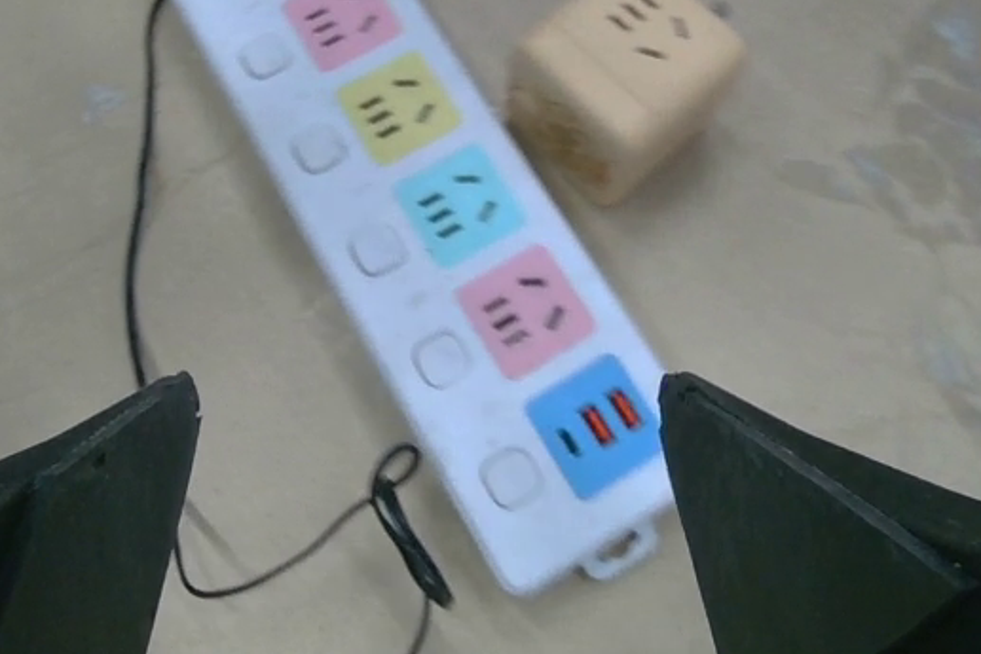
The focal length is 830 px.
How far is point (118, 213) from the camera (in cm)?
31.2
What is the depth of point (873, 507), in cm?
8.1
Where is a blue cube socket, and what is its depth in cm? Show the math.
Position in the image: (589, 414)
Opposite edges: (566, 378), (627, 473)
Apparent span = sqrt((627 - 566)**2 + (473 - 378)**2) = 113 px
Real span ~ 3.4 cm
Depth = focal length * real span / apparent span = 830 * 3.4 / 113 = 25.0 cm
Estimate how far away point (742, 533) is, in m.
0.109
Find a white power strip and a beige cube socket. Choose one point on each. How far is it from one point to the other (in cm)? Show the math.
White power strip: pixel (517, 361), depth ~ 25.9 cm
Beige cube socket: pixel (623, 67), depth ~ 26.0 cm
Difference across the image ~ 9.9 cm
Depth difference = 26.0 - 25.9 = 0.1 cm
Straight-line distance = sqrt(difference across the image**2 + depth difference**2) = sqrt(9.9**2 + 0.1**2) = 9.9 cm
